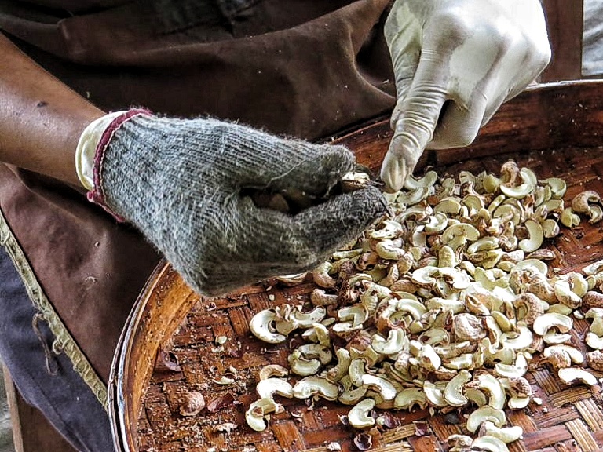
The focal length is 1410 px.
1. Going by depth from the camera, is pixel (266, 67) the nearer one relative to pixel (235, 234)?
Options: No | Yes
No
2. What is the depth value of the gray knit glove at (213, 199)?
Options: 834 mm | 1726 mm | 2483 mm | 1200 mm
834 mm
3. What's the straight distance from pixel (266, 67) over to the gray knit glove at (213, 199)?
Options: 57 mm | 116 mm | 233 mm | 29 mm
233 mm
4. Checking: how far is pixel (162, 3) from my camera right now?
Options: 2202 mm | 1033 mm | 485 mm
1033 mm
